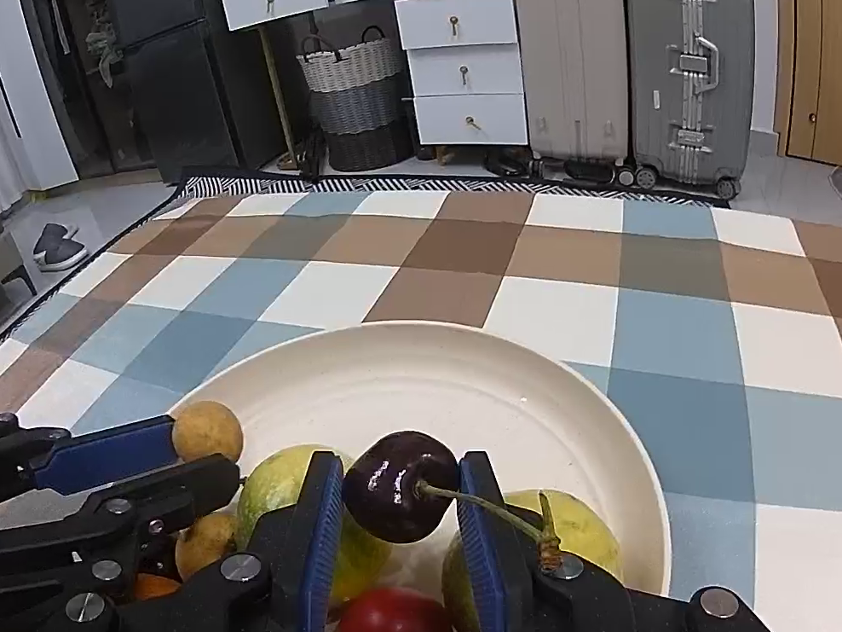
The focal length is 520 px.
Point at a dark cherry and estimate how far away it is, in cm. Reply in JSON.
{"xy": [384, 499], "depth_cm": 11.4}
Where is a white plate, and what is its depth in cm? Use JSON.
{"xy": [342, 388], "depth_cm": 23.8}
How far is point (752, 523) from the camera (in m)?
0.16
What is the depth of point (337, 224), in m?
0.41
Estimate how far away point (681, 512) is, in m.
0.17
